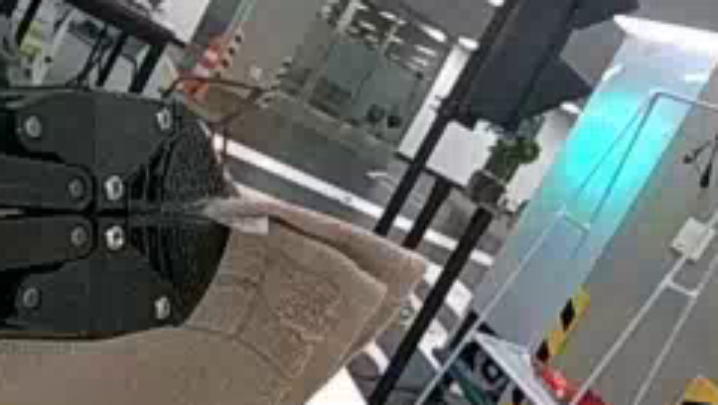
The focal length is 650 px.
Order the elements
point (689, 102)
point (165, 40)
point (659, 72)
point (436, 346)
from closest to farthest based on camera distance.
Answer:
point (165, 40) < point (689, 102) < point (659, 72) < point (436, 346)

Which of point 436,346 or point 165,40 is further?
point 436,346

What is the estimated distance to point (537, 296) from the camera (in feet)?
8.700

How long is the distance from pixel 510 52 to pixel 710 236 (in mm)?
937

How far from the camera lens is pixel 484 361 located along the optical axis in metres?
2.797

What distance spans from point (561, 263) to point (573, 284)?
127mm

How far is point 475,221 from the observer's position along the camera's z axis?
2.438 meters

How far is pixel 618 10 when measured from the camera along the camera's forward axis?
2.253m

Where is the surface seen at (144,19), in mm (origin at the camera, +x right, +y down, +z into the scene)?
(-513, -446, 1654)

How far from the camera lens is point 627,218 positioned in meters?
2.392

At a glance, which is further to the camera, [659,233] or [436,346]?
[436,346]

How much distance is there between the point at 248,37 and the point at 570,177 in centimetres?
617.9

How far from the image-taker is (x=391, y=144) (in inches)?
361.85

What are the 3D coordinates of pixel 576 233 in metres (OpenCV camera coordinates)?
(0.903, 0.130, 2.592)

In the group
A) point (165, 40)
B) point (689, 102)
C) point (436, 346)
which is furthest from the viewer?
point (436, 346)

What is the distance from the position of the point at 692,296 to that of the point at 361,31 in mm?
7256

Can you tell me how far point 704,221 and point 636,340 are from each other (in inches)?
18.81

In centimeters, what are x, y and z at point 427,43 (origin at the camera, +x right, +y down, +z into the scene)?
(96.9, -220.9, 894.0)

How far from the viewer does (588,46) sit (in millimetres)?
6793

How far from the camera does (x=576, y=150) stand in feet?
9.300

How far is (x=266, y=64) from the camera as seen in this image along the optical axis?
839.8 centimetres

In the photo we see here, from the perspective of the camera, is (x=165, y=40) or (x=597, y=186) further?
(x=597, y=186)

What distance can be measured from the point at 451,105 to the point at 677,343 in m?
1.136
